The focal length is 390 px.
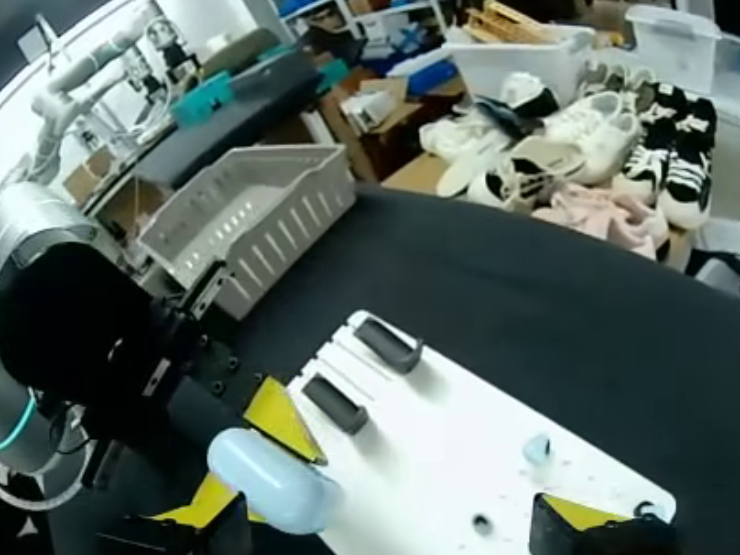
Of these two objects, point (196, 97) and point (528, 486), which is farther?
point (196, 97)

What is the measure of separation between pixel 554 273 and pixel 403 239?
164 millimetres

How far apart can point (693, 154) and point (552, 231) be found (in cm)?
55.3

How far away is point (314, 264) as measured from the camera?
0.443 metres

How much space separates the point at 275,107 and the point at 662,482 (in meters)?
1.464

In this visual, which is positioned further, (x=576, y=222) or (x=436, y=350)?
(x=576, y=222)

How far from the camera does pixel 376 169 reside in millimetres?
1806

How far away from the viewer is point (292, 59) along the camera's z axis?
125.7cm

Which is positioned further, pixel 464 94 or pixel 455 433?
pixel 464 94

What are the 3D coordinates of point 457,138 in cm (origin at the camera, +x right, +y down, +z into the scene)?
(21.0, -35.9, 91.9)

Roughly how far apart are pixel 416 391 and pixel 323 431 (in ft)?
0.259

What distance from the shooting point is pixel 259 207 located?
0.622 m

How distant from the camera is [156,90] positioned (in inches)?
63.95

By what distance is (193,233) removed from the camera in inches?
26.12

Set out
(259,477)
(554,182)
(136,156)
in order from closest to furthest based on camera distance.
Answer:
1. (259,477)
2. (554,182)
3. (136,156)

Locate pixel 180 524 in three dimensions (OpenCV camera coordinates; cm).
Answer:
(-4.4, 5.2, 6.6)

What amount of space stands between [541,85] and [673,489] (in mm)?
884

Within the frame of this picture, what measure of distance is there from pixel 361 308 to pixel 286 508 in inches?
10.17

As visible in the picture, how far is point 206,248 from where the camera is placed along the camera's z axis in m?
0.617

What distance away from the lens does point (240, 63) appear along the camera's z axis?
2.839 metres

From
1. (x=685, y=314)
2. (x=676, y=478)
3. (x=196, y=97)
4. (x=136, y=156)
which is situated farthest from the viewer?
(x=136, y=156)

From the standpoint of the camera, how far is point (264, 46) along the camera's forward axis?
2.950m

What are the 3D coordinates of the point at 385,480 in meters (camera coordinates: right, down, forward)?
(0.009, 0.134, 0.231)
